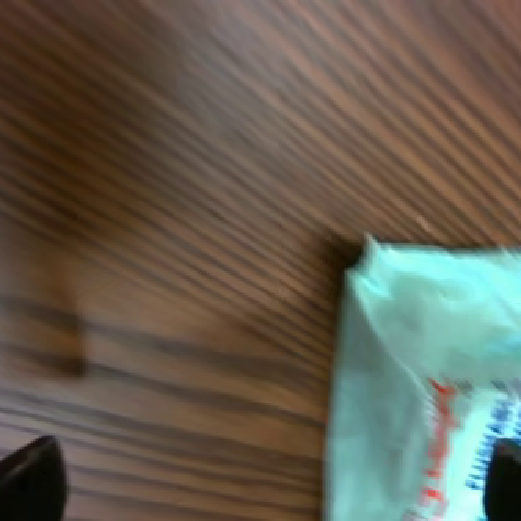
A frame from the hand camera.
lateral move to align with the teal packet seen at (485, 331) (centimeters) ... right by 5.7
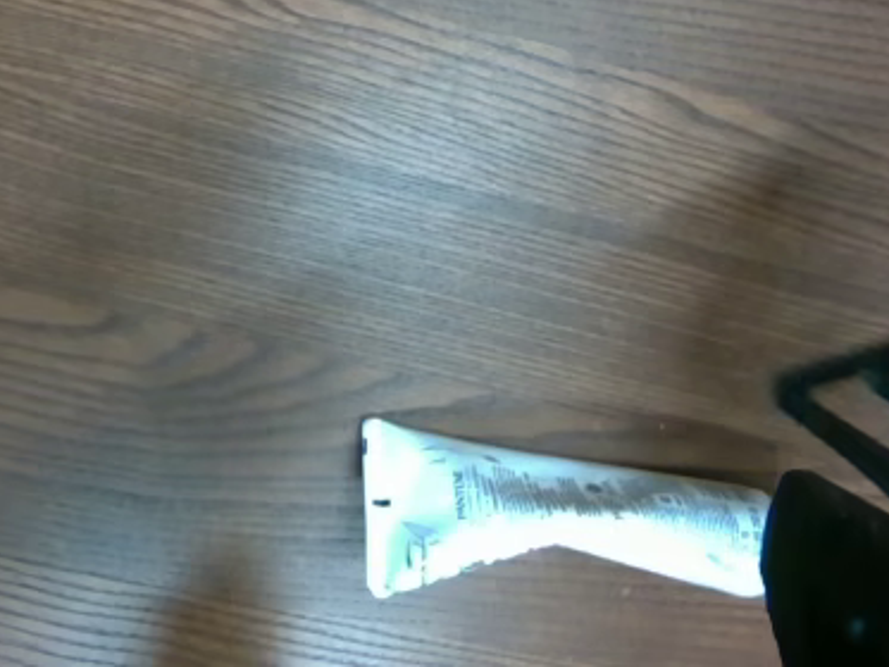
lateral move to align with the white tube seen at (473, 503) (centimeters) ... right by 5.8
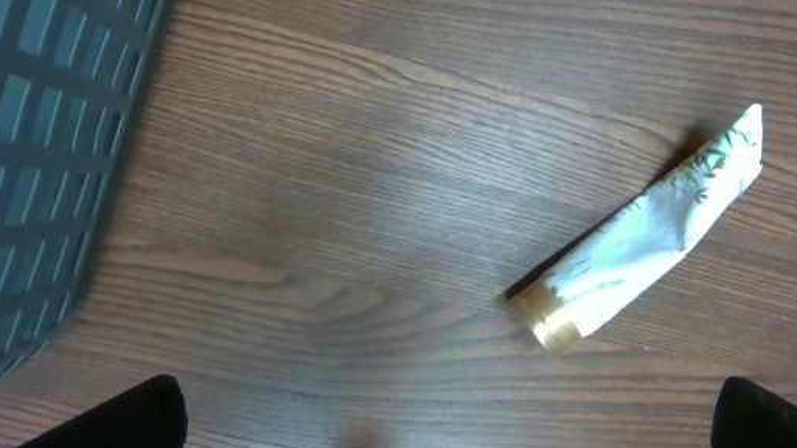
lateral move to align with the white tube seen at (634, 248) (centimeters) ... right by 13.0
